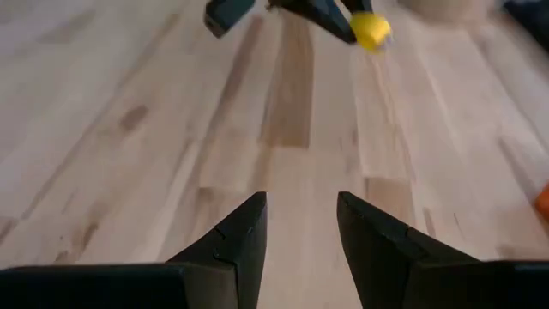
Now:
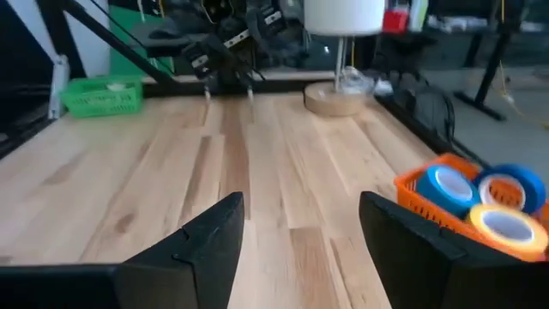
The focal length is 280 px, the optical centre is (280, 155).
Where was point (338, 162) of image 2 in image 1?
[442, 91]
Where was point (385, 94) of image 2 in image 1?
[525, 2]
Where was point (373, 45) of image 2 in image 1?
out of view
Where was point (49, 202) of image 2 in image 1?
[42, 69]
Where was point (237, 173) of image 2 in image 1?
[295, 77]
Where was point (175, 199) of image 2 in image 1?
[205, 98]
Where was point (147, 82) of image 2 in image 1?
out of view
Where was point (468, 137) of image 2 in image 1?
out of view
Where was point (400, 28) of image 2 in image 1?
out of view
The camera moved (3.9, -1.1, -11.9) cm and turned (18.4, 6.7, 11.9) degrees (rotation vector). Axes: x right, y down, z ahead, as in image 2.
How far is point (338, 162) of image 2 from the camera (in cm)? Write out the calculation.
Match in image 1: (442, 91)
Lens distortion: small
With the camera's turn undone = (442, 91) rotated by (-18.4, -6.7, -11.9) degrees = (390, 157)
Shift in x = 390 − 338 = 52 px
Pixels from centre = 390 − 280 = 110 px
Depth = (focal length × move right − pixels from centre × move ahead) ÷ shift = (280 × 3.9 − 110 × (-11.9)) ÷ 52 = (1092 − (-1309)) ÷ 52 = 2401 ÷ 52 = 46.2 cm
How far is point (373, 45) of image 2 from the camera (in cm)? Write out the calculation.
Match in image 1: out of view, so can't triangulate
Depth by eye ≈ 319.2 cm
